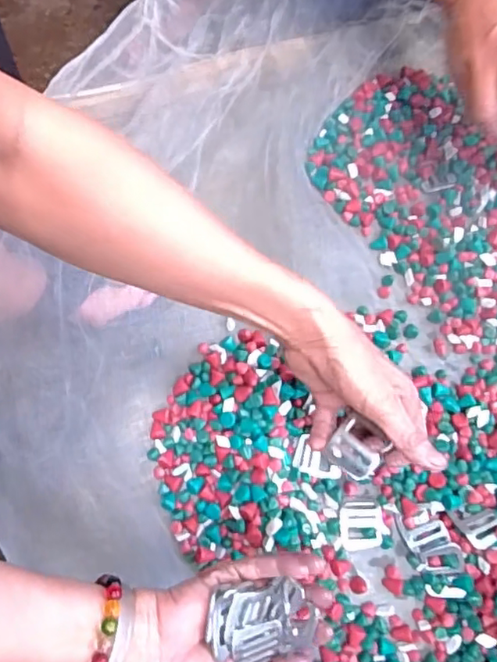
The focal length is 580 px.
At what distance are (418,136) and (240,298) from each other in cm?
38.5

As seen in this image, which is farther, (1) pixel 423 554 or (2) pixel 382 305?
(2) pixel 382 305

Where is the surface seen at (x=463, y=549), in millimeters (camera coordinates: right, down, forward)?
(185, 189, 510)

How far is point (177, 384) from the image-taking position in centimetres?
54.0

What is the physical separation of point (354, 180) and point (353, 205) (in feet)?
0.09

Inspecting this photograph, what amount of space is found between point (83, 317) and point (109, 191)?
24.4cm

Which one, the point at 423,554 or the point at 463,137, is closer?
the point at 423,554

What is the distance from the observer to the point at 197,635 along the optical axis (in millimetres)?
363

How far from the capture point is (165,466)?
52.2cm

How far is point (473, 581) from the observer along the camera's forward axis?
503 mm

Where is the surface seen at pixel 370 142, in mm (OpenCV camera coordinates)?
(130, -202, 628)

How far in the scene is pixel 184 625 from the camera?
0.36m

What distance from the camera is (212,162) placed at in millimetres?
597

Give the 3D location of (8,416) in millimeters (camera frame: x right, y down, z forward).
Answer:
(-191, 68, 445)

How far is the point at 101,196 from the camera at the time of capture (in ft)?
0.97

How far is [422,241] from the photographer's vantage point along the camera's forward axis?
23.69 inches

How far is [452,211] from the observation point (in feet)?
2.04

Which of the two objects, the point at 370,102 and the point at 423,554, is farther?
the point at 370,102

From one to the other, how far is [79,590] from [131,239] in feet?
0.70

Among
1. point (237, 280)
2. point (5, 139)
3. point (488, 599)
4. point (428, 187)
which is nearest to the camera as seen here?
point (5, 139)

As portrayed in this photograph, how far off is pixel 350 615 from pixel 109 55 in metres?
0.55

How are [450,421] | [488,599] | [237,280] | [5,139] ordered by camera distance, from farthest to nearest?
[450,421] > [488,599] > [237,280] > [5,139]
